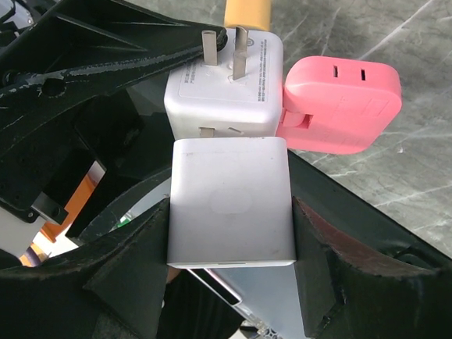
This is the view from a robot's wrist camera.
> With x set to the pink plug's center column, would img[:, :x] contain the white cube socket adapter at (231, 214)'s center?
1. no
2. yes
2
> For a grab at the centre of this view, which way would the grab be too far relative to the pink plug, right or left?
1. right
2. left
2
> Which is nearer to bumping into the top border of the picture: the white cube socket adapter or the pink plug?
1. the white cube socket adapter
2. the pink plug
2
